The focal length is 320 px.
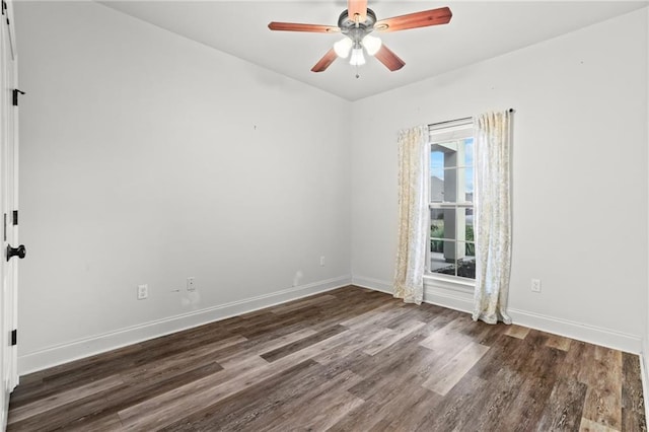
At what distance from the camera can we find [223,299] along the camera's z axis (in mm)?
3389

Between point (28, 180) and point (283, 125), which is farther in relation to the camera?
point (283, 125)

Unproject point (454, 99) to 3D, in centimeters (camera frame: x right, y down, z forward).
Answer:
(151, -135, 372)

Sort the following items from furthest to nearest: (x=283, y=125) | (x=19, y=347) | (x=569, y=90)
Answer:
(x=283, y=125) > (x=569, y=90) > (x=19, y=347)

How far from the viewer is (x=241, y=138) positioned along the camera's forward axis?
11.6 ft

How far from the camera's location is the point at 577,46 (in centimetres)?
289

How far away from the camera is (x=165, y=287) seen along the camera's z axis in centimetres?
296

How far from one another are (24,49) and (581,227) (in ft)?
15.3

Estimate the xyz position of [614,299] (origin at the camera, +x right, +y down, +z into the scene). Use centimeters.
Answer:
(247, 71, 274)

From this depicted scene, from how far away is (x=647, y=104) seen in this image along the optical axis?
2.52 meters

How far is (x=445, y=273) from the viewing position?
13.1 ft

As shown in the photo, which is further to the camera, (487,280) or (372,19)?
(487,280)

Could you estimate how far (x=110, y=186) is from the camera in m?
2.63

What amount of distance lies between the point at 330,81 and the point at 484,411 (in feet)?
12.2

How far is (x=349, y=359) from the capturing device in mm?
2520

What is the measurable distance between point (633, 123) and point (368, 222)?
291 centimetres

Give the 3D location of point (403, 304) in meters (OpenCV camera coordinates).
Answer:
(0.95, 1.08, 3.89)

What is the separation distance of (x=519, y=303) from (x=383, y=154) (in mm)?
2418

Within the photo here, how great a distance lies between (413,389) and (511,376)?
75 cm

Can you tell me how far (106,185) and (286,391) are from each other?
2.14 m

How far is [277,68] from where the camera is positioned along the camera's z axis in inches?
146

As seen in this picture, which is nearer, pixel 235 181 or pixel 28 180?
pixel 28 180

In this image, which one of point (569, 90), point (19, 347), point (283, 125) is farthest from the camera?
point (283, 125)
